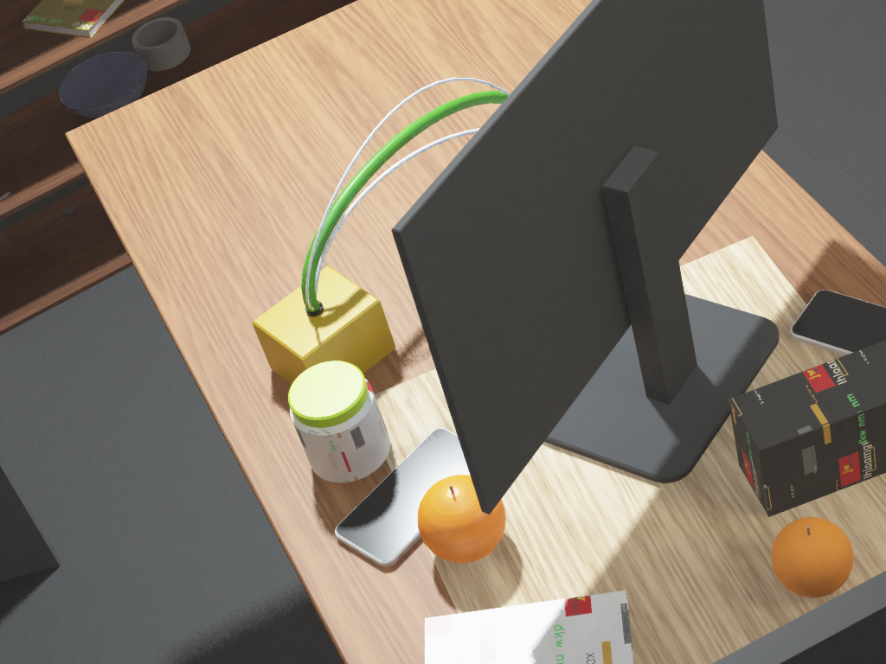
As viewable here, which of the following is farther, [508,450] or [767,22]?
[767,22]

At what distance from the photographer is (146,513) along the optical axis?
113.42 inches

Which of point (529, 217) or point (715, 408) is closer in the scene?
point (529, 217)

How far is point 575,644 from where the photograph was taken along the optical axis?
1.578 meters

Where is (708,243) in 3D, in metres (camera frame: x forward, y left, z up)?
(1.904, -0.273, 0.091)

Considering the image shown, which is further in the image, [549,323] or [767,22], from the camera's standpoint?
[767,22]

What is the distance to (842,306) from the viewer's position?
178.9cm

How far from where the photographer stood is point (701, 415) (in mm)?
1729

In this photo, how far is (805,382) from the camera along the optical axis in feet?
5.315

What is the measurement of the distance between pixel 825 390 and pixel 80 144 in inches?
41.54

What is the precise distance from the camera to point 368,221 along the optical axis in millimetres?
2046

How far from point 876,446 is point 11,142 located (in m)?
2.046

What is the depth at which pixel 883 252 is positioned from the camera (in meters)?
2.929

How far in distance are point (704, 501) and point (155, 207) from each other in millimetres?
801

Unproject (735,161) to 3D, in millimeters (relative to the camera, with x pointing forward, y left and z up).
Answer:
(1781, -281, 165)

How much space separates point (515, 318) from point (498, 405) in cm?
7.6

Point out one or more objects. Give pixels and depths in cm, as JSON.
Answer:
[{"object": "jar", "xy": [338, 422], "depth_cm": 171.9}]

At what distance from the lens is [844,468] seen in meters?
1.626
